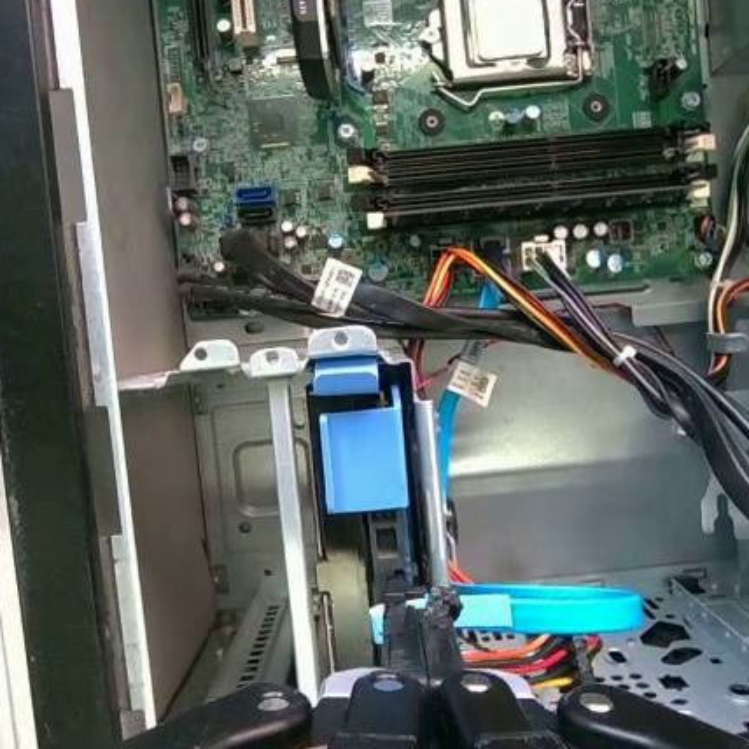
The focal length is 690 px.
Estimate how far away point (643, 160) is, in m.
0.309
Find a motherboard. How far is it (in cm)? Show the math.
Location: (385, 102)
Opposite edges: (168, 116), (706, 116)
Size in pixels = 706 − 168 = 538 px
Physical size ≈ 24.5 cm
Depth = focal length × physical size ÷ size in pixels = 690 × 24.5 ÷ 538 = 31.4 cm
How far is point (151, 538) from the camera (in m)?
0.249
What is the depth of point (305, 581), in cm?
18.4
